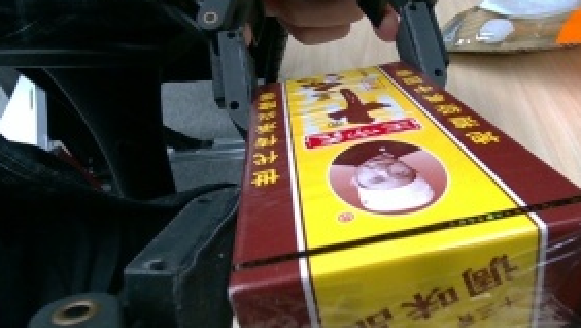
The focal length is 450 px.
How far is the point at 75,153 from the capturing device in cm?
134.3

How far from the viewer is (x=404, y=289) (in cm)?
7.1

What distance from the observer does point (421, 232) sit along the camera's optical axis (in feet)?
0.241

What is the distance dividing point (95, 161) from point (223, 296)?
145.4 centimetres

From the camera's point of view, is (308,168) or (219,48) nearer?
(308,168)

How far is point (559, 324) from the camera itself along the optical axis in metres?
0.068

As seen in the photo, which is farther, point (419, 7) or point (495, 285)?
point (419, 7)

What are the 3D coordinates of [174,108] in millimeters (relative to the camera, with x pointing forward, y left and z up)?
(1676, 408, 197)

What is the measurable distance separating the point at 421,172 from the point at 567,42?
0.823 feet

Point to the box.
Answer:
(396, 236)

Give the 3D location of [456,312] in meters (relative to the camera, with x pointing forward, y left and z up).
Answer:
(0.075, -0.029, -0.026)

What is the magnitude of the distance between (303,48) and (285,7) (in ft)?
0.604

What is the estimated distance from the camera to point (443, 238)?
71 mm

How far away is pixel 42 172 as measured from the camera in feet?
1.014

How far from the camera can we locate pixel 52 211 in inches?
13.03

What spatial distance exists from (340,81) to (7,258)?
0.269 meters

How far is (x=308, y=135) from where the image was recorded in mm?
115

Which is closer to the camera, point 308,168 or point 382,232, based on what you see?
point 382,232
